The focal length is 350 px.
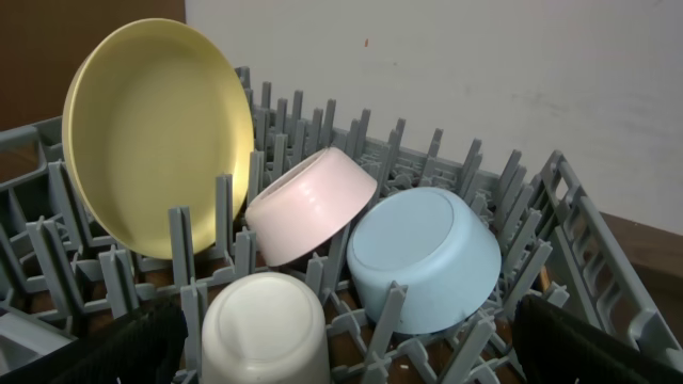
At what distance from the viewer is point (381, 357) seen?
0.778 ft

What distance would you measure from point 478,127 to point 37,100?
631mm

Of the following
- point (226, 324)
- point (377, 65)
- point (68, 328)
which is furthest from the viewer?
point (377, 65)

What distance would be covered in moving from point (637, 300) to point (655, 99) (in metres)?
0.39

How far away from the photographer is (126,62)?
23.4 cm

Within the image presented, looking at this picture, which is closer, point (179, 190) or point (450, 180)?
point (179, 190)

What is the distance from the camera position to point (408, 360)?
10.34 inches

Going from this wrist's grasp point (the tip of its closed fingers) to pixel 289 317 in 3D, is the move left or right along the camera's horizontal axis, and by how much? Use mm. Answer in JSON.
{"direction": "left", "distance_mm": 25}

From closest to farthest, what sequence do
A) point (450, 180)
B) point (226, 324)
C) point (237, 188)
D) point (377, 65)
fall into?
point (226, 324), point (237, 188), point (450, 180), point (377, 65)

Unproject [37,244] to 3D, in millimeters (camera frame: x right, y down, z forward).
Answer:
(-185, 31, 207)

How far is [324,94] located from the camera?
61.7cm

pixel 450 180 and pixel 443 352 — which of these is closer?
pixel 443 352

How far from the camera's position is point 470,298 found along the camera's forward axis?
0.23 m

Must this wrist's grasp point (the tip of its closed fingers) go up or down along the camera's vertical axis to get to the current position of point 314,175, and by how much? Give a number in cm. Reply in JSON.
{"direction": "up", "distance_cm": 4.6}

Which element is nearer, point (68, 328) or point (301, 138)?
point (68, 328)

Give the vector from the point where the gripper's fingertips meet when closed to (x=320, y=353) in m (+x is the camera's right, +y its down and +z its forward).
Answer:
(-0.010, 0.043, 0.069)

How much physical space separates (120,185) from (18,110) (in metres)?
0.33

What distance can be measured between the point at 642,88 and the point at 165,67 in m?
0.59

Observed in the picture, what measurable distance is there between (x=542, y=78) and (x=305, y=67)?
376 mm

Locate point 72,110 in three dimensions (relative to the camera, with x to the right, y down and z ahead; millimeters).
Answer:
(-155, -47, 196)

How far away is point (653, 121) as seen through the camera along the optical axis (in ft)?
1.58

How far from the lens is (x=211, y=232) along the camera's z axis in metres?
0.32

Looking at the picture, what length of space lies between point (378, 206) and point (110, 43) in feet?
0.71

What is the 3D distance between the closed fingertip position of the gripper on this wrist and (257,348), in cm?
7.7

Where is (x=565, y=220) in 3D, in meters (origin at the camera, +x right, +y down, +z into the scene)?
(0.238, 0.030, 0.370)

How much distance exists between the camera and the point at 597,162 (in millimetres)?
527

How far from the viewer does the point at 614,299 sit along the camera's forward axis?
0.826 feet
